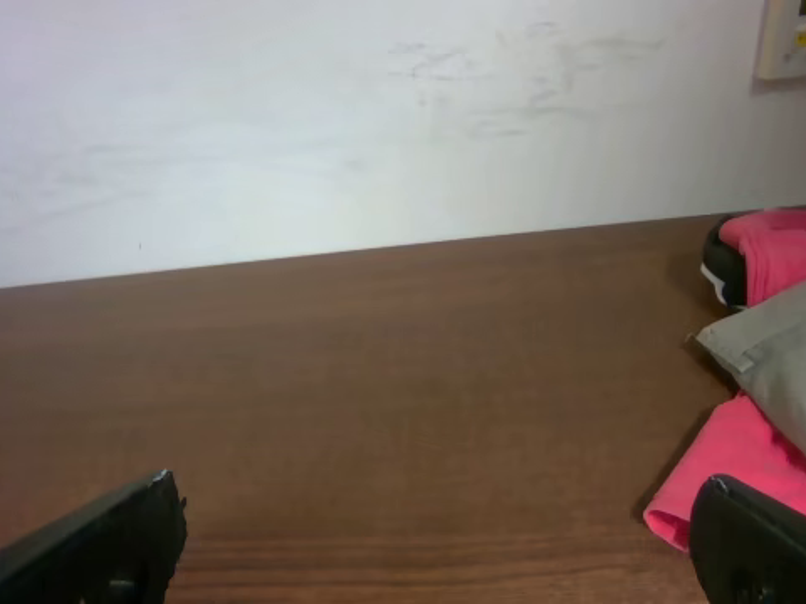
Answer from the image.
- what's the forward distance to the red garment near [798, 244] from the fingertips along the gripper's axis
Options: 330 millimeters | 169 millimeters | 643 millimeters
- 330 millimeters
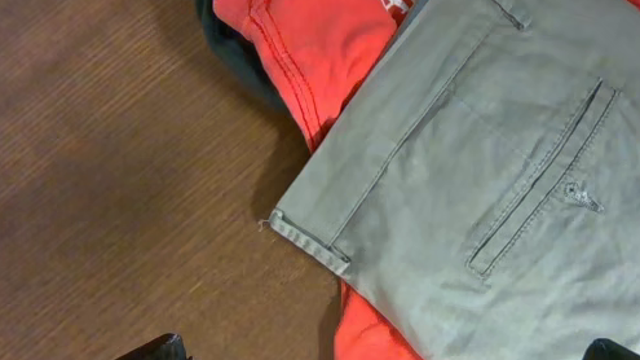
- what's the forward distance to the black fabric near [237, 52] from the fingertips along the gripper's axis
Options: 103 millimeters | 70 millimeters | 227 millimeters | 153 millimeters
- 153 millimeters
